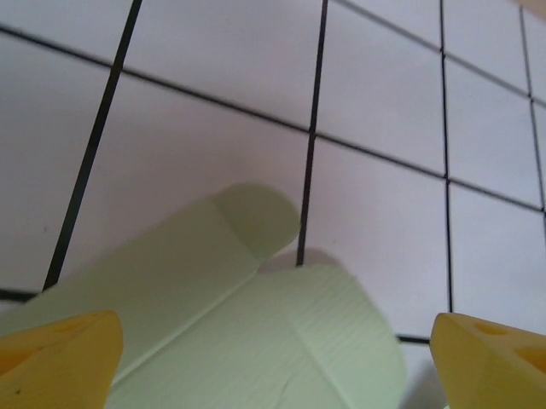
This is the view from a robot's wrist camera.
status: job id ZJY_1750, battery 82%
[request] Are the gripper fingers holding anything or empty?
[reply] They look empty, as neither fingertip is clamped on anything.
[request] Find the distance between the spot at x=332, y=144 and the camera. Roughly is fine.
[reply] 7 inches
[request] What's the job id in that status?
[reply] The job id is ZJY_1750.
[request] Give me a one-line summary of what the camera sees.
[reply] Two pale green, smooth objects with rounded ends lie side by side on a white surface with a grid of black lines, with yellow gripper fingertips at the lower left and right edges.
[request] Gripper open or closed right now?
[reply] The gripper is open, with a wide gap between its two fingers.
[request] Distance, the spot at x=281, y=60 to the point at x=256, y=341? Roughly is fine.
[reply] 6 inches
[request] How far is the point at x=256, y=341 from me, looking through this camera? Roughly is fine.
[reply] 6 inches
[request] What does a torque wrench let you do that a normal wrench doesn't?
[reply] It lets you tighten a fastener to a specific set torque.
